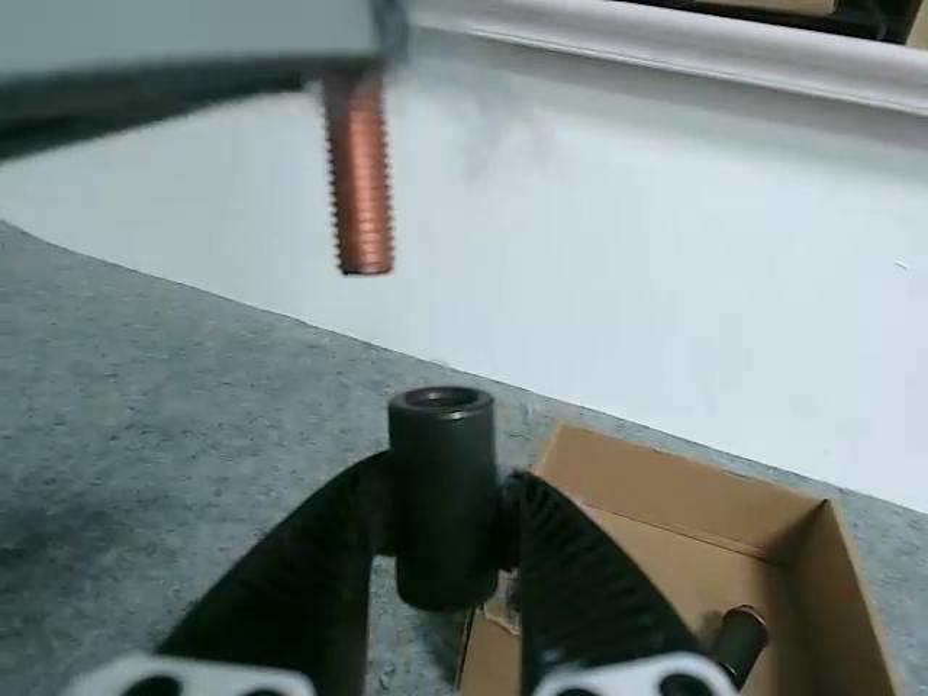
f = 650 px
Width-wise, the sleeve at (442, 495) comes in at 2.0 cm.
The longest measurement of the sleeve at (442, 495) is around 4.1 cm.
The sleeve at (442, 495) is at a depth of 11.6 cm.
